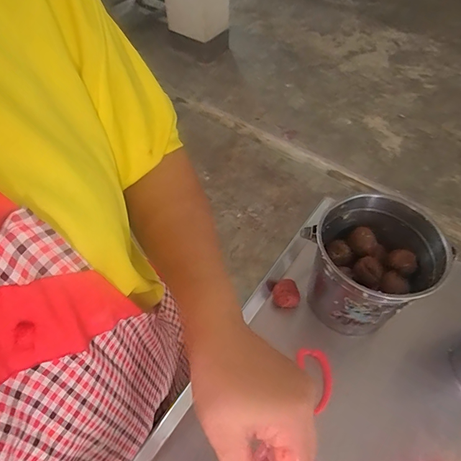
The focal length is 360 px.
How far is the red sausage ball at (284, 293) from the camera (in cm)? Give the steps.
Edges: (286, 278), (286, 309)
True size ~ 4.2 cm
Size in the image = 309 - 278 = 31 px
Depth = focal length * true size / size in the image = 360 * 4.2 / 31 = 48.8 cm
